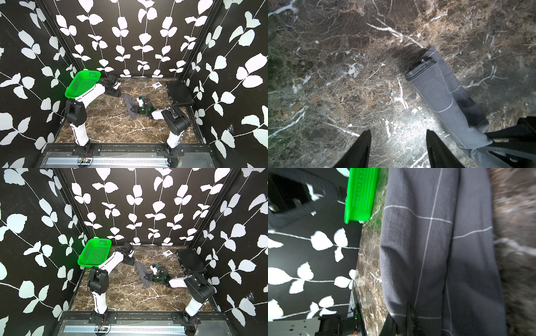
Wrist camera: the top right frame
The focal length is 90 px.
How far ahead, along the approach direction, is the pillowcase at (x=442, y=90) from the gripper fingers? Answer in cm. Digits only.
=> 7.6
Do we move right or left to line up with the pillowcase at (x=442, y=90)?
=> right
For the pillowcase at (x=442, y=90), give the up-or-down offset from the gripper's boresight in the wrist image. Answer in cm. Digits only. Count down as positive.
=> -0.3
